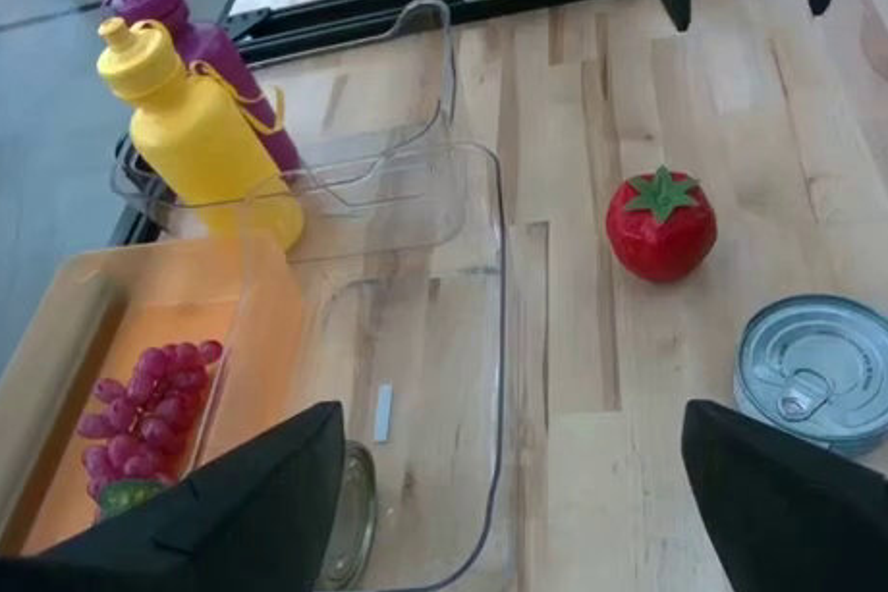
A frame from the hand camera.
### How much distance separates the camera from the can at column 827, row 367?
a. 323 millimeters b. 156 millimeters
a

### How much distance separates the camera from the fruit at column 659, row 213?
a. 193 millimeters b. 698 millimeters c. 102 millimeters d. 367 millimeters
d

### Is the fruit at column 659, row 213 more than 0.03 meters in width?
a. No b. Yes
b

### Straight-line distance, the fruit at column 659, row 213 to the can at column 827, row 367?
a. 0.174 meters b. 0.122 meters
b

